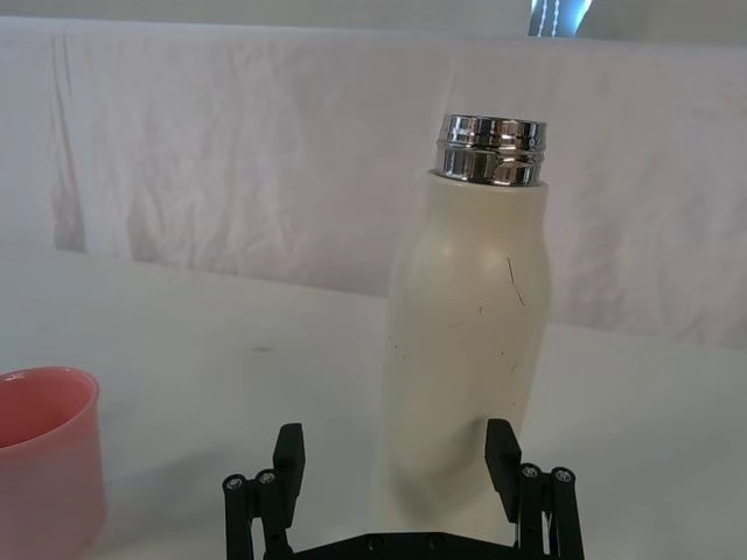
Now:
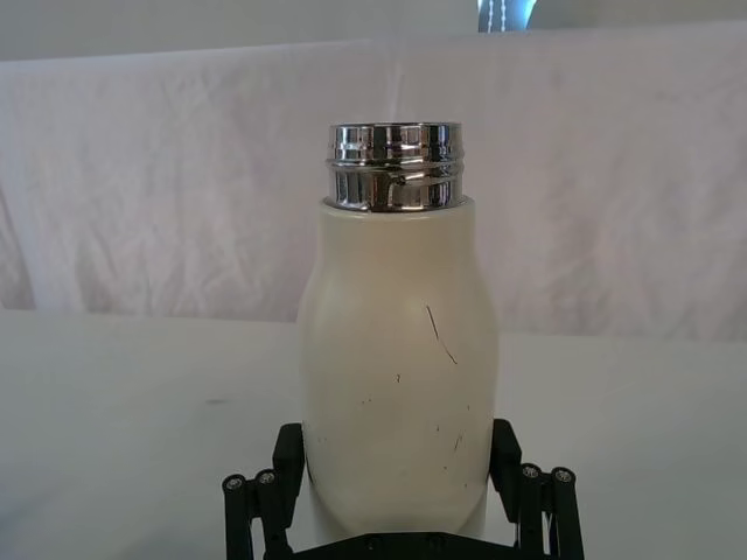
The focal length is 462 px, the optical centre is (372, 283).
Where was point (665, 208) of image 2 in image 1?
[690, 218]
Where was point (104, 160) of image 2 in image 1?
[166, 121]
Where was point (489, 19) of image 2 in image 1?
[541, 22]
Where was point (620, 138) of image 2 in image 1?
[655, 148]
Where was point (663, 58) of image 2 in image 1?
[706, 76]
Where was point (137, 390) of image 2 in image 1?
[191, 333]
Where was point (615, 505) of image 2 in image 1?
[617, 468]
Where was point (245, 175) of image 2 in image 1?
[298, 148]
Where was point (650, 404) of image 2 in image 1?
[655, 392]
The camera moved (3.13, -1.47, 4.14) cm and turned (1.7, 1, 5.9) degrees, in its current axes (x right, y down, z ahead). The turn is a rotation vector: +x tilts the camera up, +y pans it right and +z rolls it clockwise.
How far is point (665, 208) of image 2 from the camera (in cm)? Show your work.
Same point in image 1: (690, 218)
Lens distortion: small
Without the rotation = (690, 218) rotated by (-1.7, -1, -5.9) degrees = (669, 201)
Parallax in y = 201 - 208 = -7 px, too small to triangulate
Depth: about 50.8 cm
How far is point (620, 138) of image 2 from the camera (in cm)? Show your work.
Same point in image 1: (655, 148)
Lens distortion: small
Without the rotation = (655, 148) rotated by (-1.7, -1, -5.9) degrees = (627, 137)
Parallax in x = 627 - 620 = 7 px, too small to triangulate
Depth: about 49.0 cm
